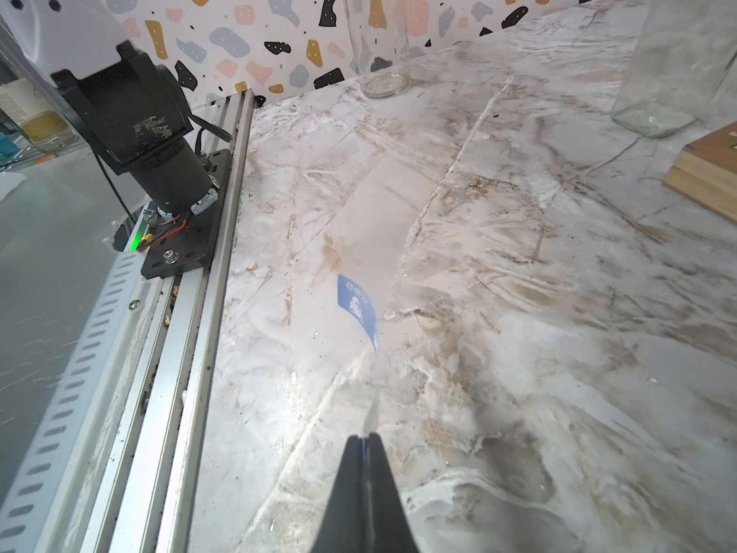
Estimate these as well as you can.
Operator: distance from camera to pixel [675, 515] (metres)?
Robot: 0.138
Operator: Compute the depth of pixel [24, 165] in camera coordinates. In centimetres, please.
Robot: 56.6
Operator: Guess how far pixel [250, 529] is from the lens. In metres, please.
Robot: 0.165
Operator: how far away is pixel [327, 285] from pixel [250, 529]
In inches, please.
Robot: 6.0
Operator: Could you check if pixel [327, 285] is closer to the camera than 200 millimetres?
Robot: nope
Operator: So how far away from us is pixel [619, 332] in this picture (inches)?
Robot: 7.4
